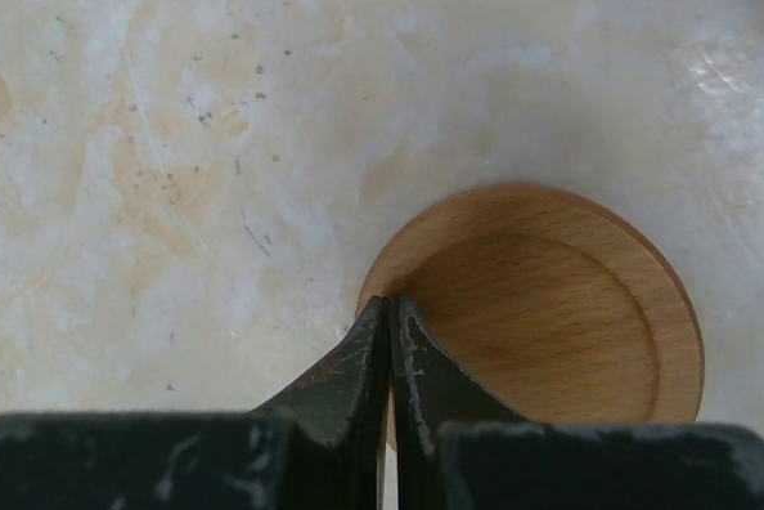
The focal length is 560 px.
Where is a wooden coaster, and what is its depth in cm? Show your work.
Location: (548, 292)
Endpoints: (417, 217), (700, 399)
Size in the image = sqrt((700 - 417)**2 + (399 - 217)**2) = 336 px
True size ~ 8.2 cm
Distance from the camera = focal length * true size / size in the image = 560 * 8.2 / 336 = 13.7 cm
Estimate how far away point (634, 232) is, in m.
0.133
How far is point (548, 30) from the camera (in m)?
0.134
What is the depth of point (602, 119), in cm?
13.3
